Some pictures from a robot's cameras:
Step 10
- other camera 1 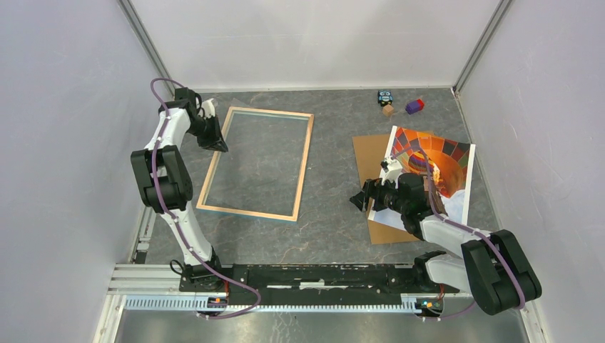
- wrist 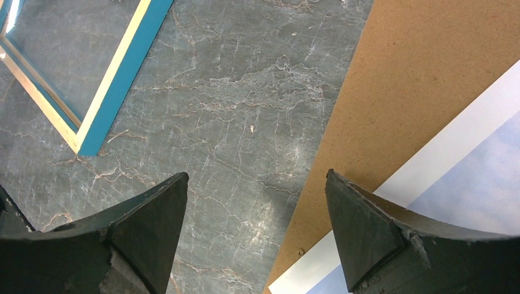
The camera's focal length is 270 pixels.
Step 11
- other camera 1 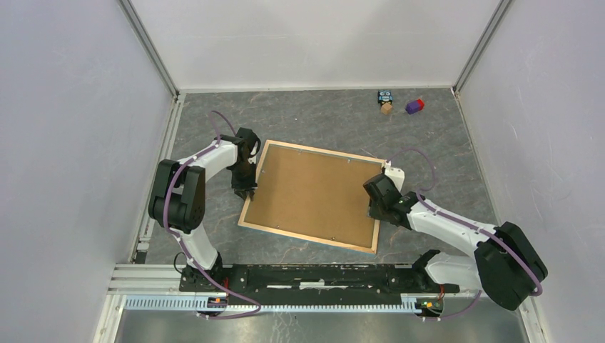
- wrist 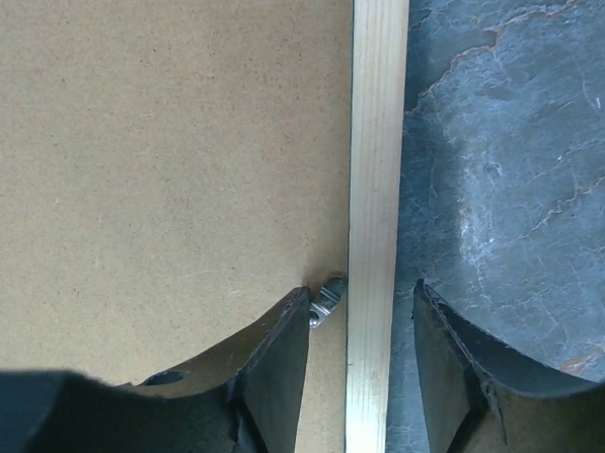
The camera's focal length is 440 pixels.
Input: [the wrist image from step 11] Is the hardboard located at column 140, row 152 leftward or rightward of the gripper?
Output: left
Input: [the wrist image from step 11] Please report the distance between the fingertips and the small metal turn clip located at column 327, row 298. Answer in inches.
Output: 0.5 inches
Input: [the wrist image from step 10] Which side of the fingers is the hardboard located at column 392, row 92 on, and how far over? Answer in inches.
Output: 3.1 inches to the right
